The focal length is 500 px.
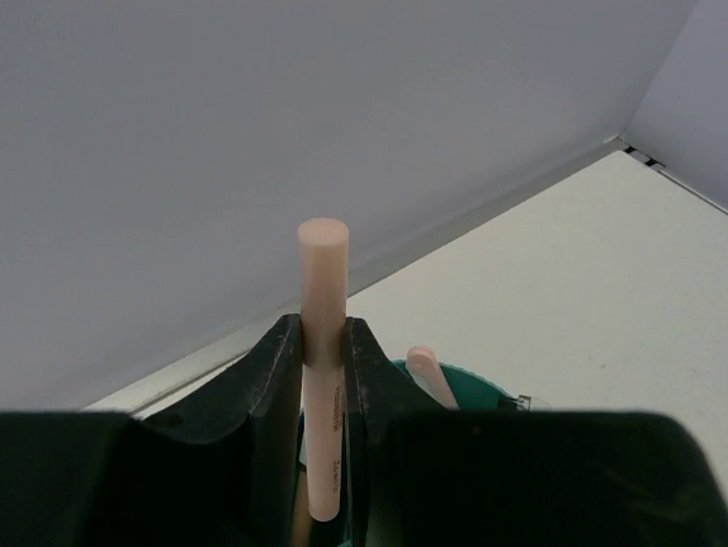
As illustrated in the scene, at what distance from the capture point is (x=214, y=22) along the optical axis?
0.753ft

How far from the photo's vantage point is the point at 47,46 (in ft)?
0.632

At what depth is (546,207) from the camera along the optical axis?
1.705 feet

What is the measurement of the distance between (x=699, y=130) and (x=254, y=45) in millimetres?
570

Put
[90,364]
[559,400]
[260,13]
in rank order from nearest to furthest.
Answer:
[260,13]
[90,364]
[559,400]

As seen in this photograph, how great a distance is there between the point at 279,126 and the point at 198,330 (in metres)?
0.173

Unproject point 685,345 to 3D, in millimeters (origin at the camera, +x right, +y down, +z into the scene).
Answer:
(268, 60, 421)

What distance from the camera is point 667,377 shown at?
1.308 ft

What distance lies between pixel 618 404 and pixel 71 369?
1.290ft

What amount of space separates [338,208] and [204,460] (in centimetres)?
34.7

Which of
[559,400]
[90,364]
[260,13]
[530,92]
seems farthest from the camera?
[530,92]

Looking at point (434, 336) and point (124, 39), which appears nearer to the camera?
point (124, 39)

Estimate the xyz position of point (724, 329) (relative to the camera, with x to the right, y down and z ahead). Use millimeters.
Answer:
(311, 48, 437)

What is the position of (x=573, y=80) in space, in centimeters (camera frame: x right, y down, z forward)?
(20.5, -18.9, 49.0)

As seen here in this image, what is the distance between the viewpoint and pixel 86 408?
346 millimetres

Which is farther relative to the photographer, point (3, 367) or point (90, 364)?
point (90, 364)

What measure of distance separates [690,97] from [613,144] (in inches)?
3.60

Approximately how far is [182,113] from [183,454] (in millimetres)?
242

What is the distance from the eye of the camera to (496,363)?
0.392 metres

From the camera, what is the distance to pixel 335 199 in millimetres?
380

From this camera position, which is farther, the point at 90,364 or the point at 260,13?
the point at 90,364

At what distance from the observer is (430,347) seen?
39.5cm

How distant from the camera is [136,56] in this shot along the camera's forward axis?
0.217 meters
